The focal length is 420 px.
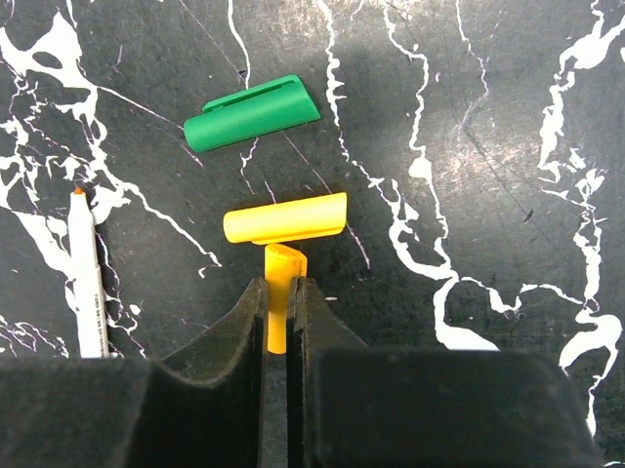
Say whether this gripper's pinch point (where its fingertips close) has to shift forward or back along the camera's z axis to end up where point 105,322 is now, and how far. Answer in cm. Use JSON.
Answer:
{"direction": "forward", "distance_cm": 2.4}

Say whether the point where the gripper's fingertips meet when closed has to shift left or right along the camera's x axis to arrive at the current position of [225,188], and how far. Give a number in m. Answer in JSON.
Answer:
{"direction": "left", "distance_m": 0.020}

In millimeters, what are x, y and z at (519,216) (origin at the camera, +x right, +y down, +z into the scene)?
(68, -6, 140)

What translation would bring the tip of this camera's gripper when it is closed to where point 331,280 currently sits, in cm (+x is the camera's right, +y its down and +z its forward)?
(1.7, -0.2, 0.7)

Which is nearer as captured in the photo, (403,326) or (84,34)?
(84,34)

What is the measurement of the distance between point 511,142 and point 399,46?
4.5 centimetres

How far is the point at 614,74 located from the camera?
0.122m

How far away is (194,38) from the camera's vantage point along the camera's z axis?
0.129m

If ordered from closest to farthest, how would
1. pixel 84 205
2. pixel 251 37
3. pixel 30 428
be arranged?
pixel 30 428
pixel 251 37
pixel 84 205

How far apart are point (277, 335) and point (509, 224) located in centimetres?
8.7

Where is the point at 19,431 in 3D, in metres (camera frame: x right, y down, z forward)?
(-0.021, 0.014, 0.030)

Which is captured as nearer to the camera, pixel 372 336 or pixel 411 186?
pixel 411 186

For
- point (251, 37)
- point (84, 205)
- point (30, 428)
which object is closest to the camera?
point (30, 428)

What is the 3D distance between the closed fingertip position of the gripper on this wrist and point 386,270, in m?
0.037

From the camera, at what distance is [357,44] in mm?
126

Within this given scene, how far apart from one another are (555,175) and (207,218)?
11.6 centimetres

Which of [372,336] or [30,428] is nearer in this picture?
[30,428]

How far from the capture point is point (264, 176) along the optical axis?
14.3cm

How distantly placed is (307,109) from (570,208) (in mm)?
91

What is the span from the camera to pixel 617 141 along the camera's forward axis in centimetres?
12.9

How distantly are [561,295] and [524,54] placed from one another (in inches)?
3.26

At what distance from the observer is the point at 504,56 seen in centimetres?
12.3

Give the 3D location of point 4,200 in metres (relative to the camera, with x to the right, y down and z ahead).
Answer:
(-0.116, -0.013, 0.156)

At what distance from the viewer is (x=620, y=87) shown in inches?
4.86

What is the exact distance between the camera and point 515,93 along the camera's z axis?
12.7 centimetres

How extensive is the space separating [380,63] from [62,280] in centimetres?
14.5

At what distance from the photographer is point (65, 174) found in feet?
0.491
